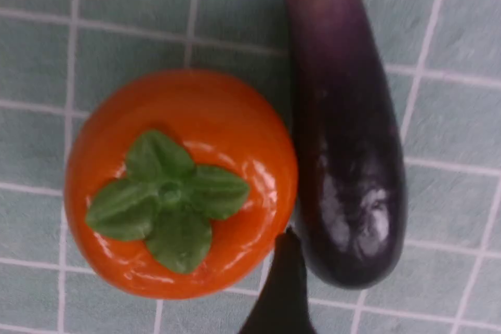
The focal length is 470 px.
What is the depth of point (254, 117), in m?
0.152
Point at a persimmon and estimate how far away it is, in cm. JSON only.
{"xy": [191, 111], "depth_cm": 14.6}
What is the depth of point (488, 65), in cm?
19.1
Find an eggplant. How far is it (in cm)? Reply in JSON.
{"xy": [353, 191], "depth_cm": 16.1}
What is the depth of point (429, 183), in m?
0.204
